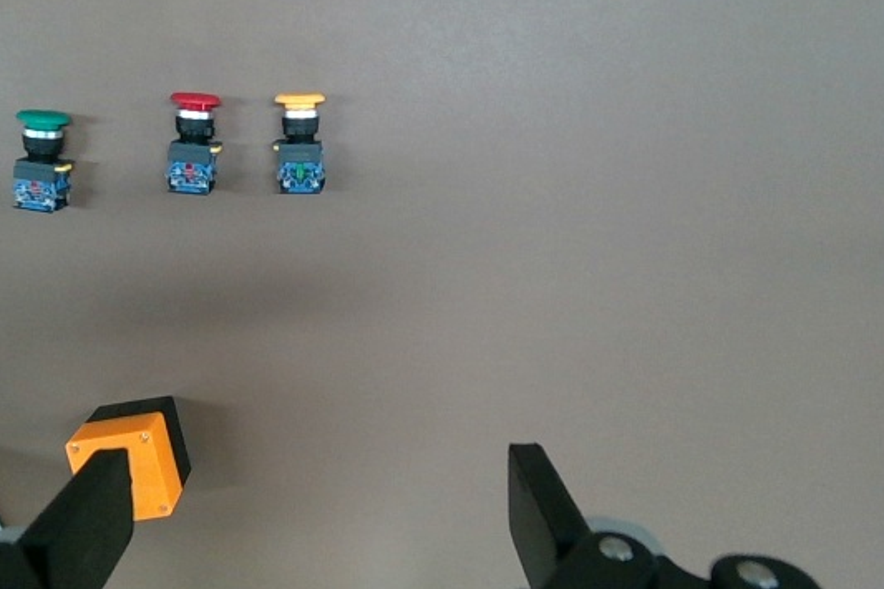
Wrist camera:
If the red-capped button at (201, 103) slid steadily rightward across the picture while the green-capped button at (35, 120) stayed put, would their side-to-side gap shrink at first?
no
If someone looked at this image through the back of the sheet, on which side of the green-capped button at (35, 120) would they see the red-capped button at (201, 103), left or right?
left
